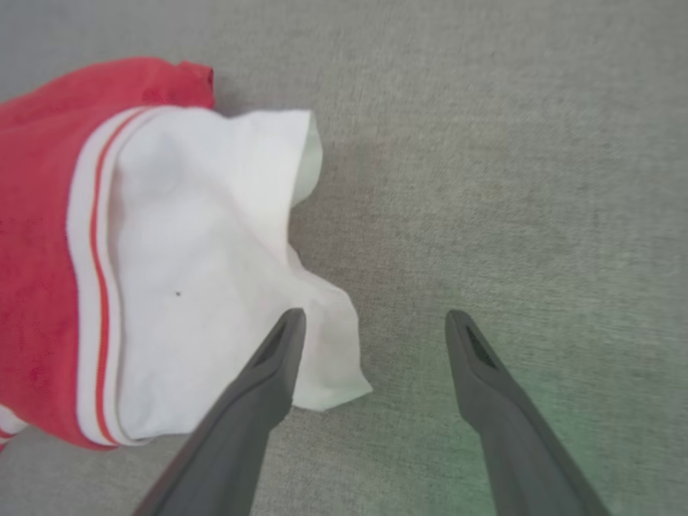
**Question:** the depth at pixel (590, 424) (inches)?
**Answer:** 4.3 inches

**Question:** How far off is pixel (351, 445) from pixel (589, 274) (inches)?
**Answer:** 4.1 inches

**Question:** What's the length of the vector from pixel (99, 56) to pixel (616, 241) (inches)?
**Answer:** 11.5 inches

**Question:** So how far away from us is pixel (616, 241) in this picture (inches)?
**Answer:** 4.8 inches

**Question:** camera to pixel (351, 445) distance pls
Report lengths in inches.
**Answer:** 5.0 inches

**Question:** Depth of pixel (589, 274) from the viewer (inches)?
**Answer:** 4.7 inches

